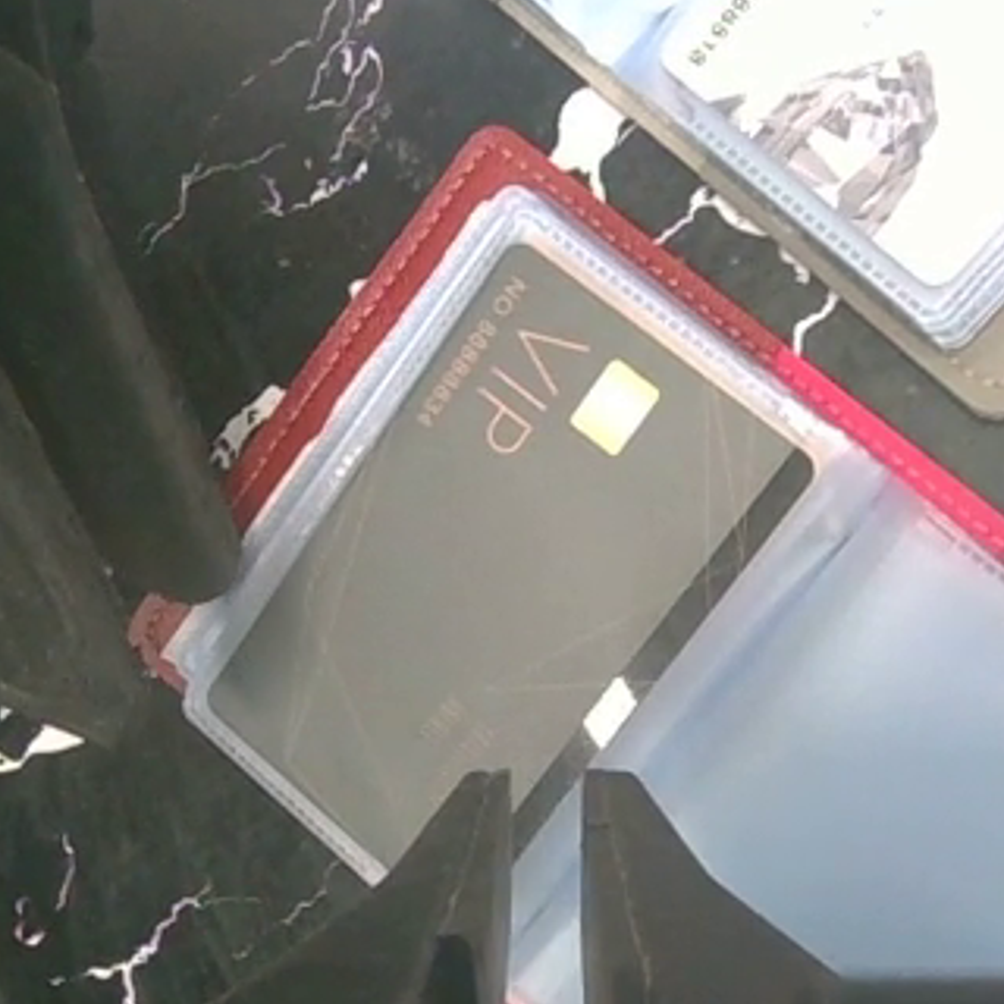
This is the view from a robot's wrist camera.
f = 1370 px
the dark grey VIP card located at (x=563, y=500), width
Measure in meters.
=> It measures about 0.050 m.
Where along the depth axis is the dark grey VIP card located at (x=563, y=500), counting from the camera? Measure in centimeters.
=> Its depth is about 19.0 cm.
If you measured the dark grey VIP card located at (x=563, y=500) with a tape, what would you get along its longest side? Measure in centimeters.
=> I'd put the dark grey VIP card located at (x=563, y=500) at 8.4 cm.
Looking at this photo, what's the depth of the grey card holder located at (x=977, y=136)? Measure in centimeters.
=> The grey card holder located at (x=977, y=136) sits about 17.2 cm away.
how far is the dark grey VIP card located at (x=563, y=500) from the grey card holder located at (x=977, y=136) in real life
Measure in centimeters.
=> I get 7.1 cm.
